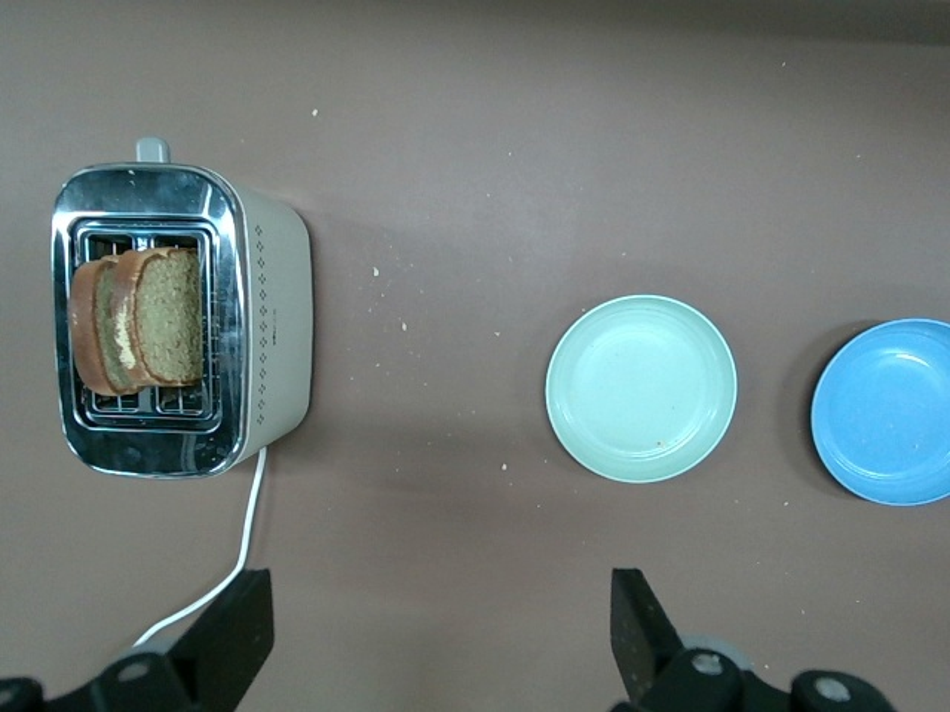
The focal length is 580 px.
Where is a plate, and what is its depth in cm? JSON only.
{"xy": [641, 371], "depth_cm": 61.3}
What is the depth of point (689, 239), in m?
0.605
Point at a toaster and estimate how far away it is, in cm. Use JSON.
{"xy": [193, 430], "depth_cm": 45.5}
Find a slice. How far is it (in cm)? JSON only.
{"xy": [156, 292], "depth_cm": 42.1}
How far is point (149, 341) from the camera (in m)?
0.417
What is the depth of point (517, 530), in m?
0.643
